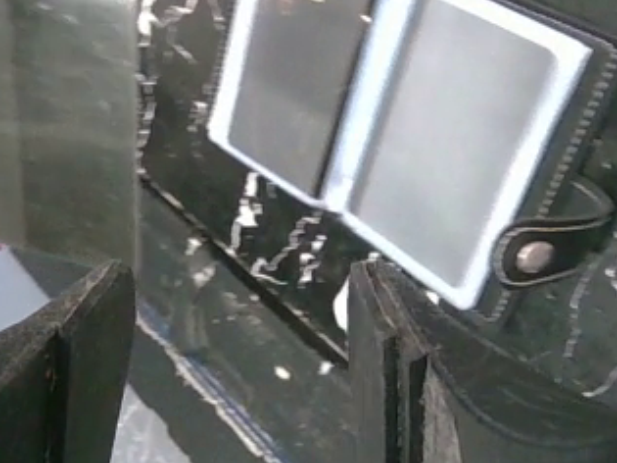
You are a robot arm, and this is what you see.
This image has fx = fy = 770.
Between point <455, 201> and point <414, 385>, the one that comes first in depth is point <414, 385>.
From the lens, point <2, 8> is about 182 millimeters away.
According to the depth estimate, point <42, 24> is 181 millimeters from the camera.
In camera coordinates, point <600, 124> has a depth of 225 millimeters.
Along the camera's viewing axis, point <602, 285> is 236 millimeters out.
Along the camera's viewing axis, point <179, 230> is 387 millimeters out.
